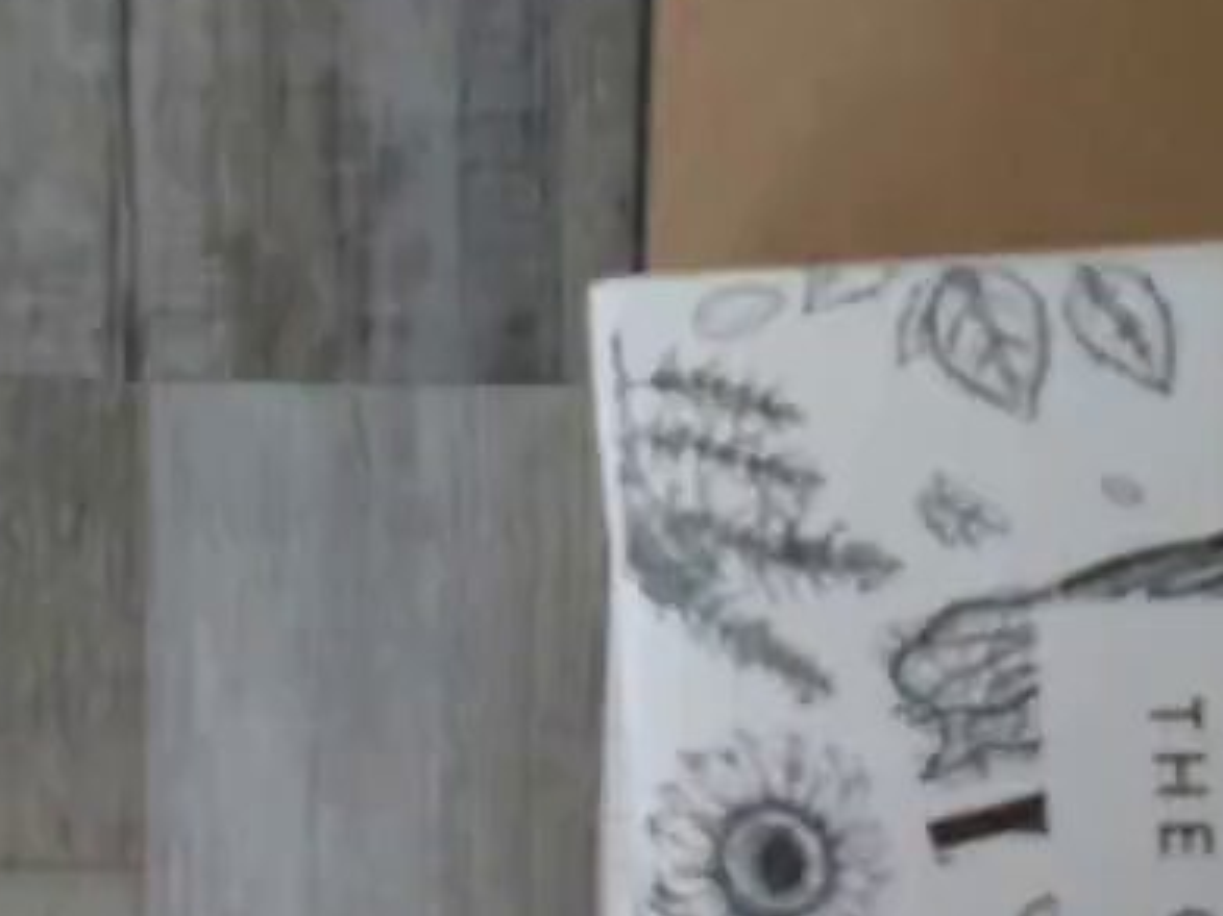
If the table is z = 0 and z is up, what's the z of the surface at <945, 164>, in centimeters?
0.0 centimetres
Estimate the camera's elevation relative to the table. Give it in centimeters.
30.0 centimetres
